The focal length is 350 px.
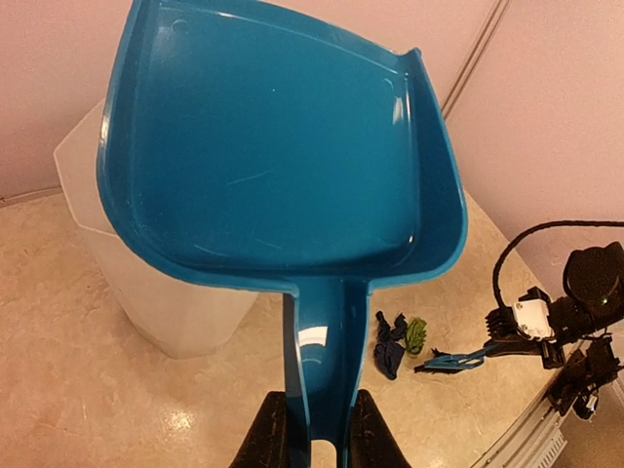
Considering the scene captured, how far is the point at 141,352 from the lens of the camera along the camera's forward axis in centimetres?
40.5

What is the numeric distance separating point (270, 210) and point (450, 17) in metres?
0.836

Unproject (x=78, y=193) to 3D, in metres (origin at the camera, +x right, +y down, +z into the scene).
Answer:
(-0.184, -0.032, 0.227)

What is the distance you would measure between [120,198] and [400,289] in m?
0.571

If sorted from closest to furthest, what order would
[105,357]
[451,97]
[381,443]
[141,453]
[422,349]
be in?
1. [381,443]
2. [141,453]
3. [105,357]
4. [422,349]
5. [451,97]

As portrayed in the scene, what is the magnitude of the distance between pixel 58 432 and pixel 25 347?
0.427ft

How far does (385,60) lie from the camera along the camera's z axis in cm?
14.0

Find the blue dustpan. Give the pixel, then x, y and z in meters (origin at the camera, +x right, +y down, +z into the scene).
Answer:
(284, 146), at (-0.010, -0.030, 0.113)

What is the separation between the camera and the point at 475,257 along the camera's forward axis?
71.6 cm

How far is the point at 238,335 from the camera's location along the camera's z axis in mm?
463

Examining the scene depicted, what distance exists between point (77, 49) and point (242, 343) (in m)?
0.506

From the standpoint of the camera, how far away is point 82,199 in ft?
0.732

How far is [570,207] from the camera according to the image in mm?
688

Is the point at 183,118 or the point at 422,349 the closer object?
the point at 183,118

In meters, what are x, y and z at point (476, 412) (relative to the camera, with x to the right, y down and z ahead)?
(0.269, 0.294, 0.472)

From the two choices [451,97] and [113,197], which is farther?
[451,97]

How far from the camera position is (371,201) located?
0.404ft

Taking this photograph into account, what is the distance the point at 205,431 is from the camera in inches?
14.41
